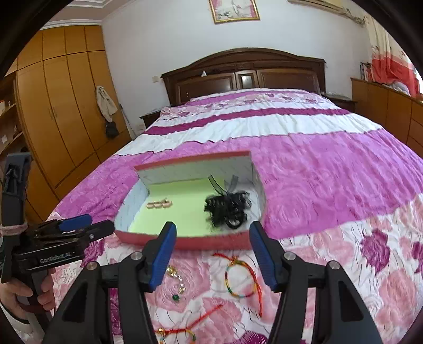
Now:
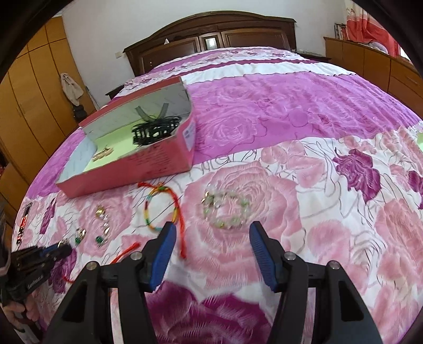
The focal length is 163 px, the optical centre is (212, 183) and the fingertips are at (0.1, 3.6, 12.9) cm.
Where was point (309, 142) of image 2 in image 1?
[346, 227]
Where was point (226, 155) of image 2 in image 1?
[288, 238]
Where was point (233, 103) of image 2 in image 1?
[287, 178]
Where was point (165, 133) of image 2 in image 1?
[238, 210]
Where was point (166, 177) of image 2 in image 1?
[239, 250]
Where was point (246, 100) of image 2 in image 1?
[298, 176]
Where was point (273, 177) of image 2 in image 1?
[320, 260]
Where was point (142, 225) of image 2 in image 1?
[222, 291]
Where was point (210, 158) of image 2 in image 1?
[275, 238]
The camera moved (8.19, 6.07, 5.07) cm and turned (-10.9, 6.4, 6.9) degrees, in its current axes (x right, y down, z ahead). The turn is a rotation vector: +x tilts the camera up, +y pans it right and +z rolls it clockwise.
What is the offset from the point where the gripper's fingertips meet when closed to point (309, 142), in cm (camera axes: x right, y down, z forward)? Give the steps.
Match in image 1: (346, 227)
Lens distortion: too large to triangulate
Estimated depth ≈ 17.9 cm
Right of the camera ≈ 12.7 cm
Down from the camera ≈ -5.3 cm
From the fingertips = (right, down, depth) - fingertips = (12.7, -5.3, 17.9) - (0.1, 3.6, 12.9) = (12.6, -8.9, 5.0) cm
Between the fingers? no
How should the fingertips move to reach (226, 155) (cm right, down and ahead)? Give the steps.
Match in image 1: (288, 238)
Lens distortion: too large to triangulate
Estimated depth ≈ 19.5 cm
Right of the camera = (x - centre x) * depth / focal length = (226 - 212) * 19.5 / 163 = 1.7 cm
Down from the camera = (y - centre y) * depth / focal length = (155 - 183) * 19.5 / 163 = -3.3 cm
From the fingertips = (right, down, depth) - fingertips = (1.7, -3.3, 19.5) - (0.1, 3.6, 12.9) = (1.6, -6.9, 6.6) cm
Between the fingers? no
